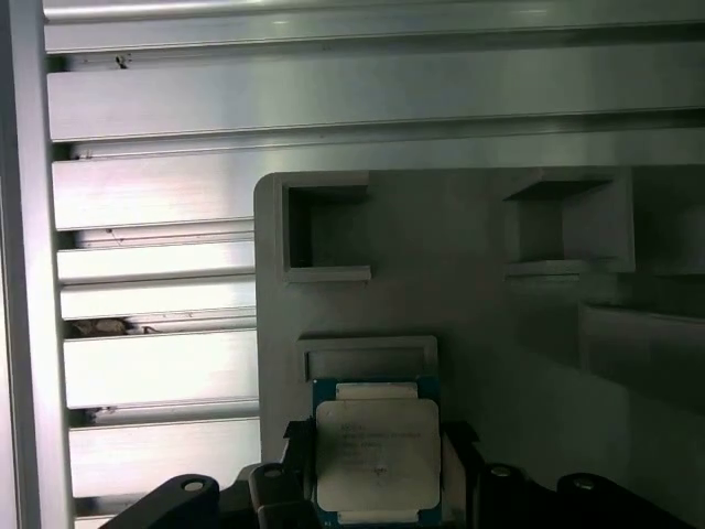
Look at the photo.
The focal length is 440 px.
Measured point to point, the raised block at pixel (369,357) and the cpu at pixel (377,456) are 4 centimetres apart.
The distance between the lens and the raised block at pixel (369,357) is 18 centimetres.
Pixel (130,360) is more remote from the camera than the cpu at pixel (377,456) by 5 centimetres.
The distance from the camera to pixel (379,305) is 19 centimetres.
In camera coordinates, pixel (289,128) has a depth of 19 centimetres.
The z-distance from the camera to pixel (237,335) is 19 centimetres.
